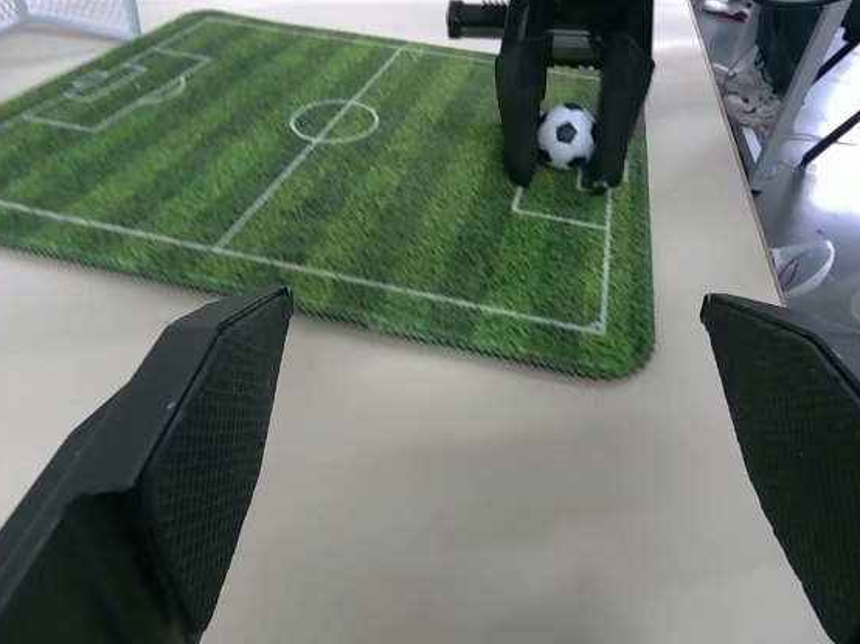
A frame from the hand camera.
- width of the soccer ball, in mm? No need to be exact.
= 19
